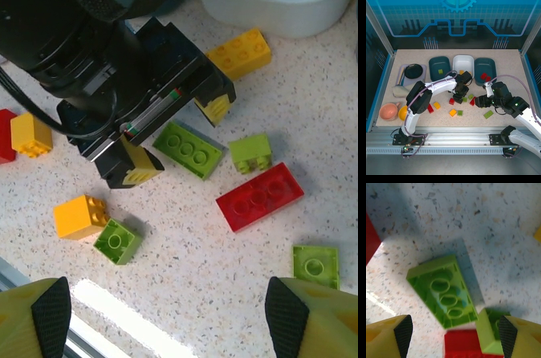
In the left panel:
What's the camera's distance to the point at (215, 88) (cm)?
20.1 cm.
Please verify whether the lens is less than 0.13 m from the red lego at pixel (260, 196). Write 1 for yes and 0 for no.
0
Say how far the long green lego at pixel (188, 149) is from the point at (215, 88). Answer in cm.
10.6 cm.
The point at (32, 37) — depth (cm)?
13.2 cm.
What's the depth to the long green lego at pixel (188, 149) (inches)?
11.9 in.
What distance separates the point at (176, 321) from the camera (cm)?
27.5 cm.
